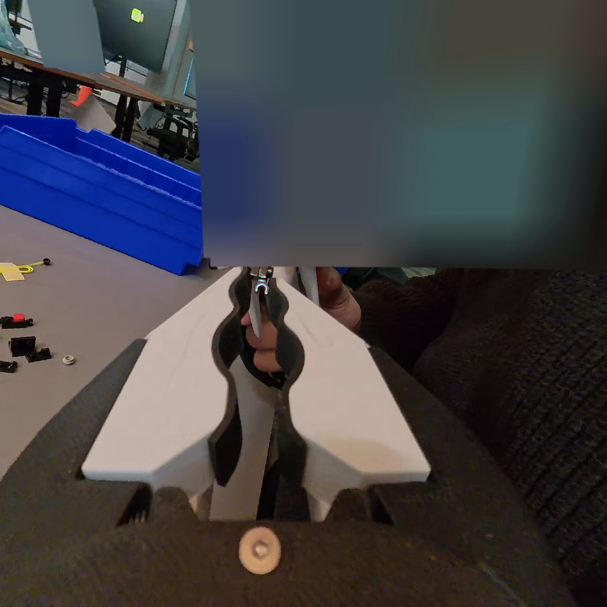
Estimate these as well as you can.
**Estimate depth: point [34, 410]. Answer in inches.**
9in

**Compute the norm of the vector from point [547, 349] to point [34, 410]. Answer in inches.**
12in

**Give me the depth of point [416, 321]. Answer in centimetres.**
36cm

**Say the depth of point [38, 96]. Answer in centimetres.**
243cm

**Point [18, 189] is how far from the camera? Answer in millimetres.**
412mm

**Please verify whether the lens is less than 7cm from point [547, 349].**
No

